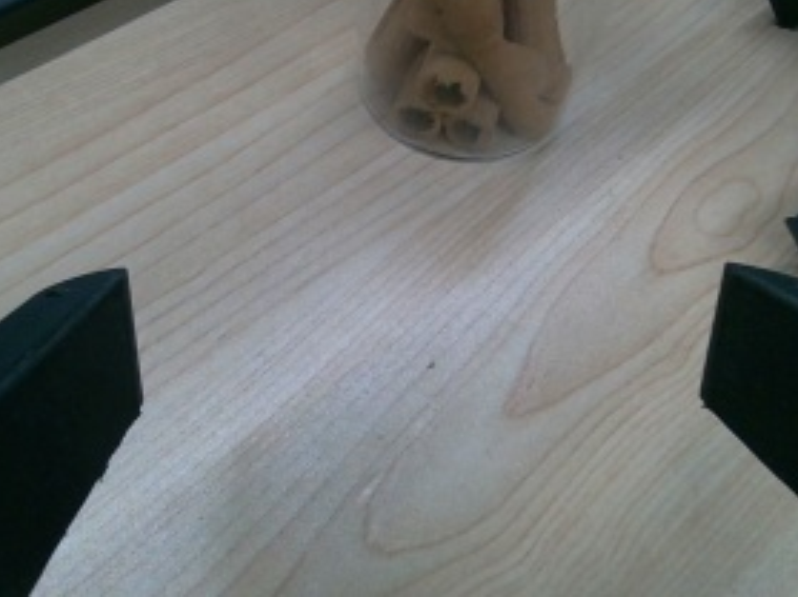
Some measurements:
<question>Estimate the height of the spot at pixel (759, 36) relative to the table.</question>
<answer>Its height is 0.0 cm.</answer>
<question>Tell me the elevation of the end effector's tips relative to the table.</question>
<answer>I'd estimate 2.8 cm.</answer>
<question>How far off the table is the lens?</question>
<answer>The camera is at 13.2 cm.</answer>
